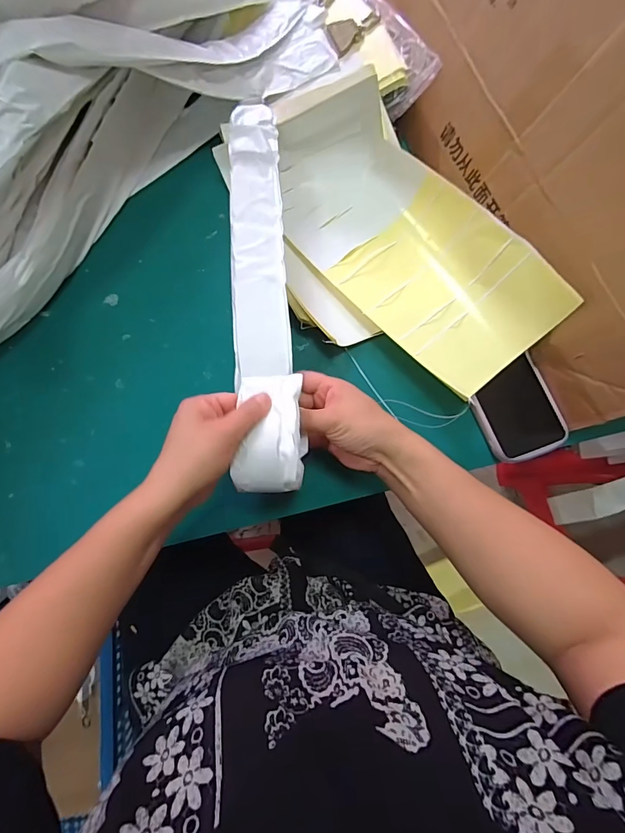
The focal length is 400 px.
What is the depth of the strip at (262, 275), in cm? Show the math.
Endpoints: (265, 105), (270, 492)
Physical size ≈ 36.7 cm
Size in pixels = √((270 − 265)² + (492 − 105)²) = 387 px
Distance from the camera = focal length × physical size / size in pixels = 400 × 36.7 / 387 = 37.9 cm
